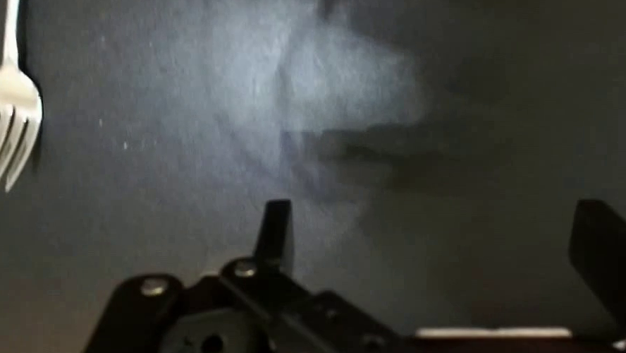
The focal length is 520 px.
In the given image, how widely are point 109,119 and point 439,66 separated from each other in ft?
0.526

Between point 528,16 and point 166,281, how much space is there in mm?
195

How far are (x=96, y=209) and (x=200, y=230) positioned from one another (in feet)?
0.176

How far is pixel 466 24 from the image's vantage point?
0.230 meters

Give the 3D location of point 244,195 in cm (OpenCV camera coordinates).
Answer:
(-3.4, 0.9, 25.9)

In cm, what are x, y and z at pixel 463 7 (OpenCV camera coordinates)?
(6.8, -7.6, 22.8)

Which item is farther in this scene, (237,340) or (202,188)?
(202,188)

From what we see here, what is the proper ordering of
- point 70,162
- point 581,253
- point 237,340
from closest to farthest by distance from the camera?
point 237,340, point 581,253, point 70,162

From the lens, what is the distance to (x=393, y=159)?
0.248m

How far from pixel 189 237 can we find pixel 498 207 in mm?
155

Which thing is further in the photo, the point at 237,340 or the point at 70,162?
the point at 70,162

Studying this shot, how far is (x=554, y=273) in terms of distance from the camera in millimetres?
253

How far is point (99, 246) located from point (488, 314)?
0.667 ft

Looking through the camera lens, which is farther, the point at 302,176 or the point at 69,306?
the point at 69,306

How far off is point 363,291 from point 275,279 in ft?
0.528

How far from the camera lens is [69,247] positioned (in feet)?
0.904

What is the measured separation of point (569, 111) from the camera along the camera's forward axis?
23.4 centimetres

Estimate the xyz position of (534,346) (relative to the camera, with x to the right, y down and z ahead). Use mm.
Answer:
(40, 31, 91)

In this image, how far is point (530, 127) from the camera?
237mm

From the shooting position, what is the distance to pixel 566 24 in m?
0.225

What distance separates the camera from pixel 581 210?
5.89 inches

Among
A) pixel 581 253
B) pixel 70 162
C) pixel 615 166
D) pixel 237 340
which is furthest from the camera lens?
pixel 70 162

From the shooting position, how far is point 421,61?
0.773 feet
